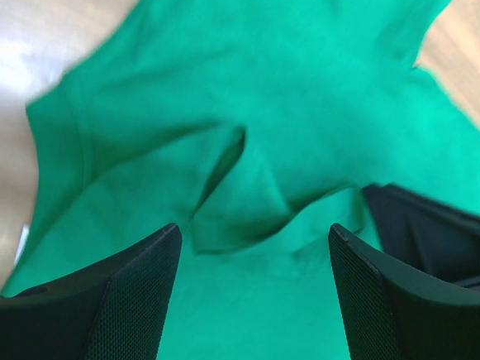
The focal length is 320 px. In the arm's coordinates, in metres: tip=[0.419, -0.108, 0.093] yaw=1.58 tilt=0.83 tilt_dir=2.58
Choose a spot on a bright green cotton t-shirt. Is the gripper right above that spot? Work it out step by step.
Bright green cotton t-shirt: pixel (235, 116)
Where the gripper would land: (198, 199)
Error right in the image ≈ 0.027 m
Error up in the image ≈ 0.054 m
Image right, in the arm's axes = (cos(yaw), sin(yaw)) = (cos(1.58), sin(1.58)) = (-0.009, 1.000)
Image up, in the arm's axes = (-sin(yaw), cos(yaw)) = (-1.000, -0.009)
Move = error right · image right + error up · image up = 0.027 · (-0.009, 1.000) + 0.054 · (-1.000, -0.009) = (-0.054, 0.027) m
New position = tip + move = (0.419, -0.108) + (-0.054, 0.027) = (0.365, -0.081) m
Length of the move = √((-0.054)² + 0.027²) = 0.060 m
Lined up (within 0.02 m)? 0.060 ≥ 0.02, so no
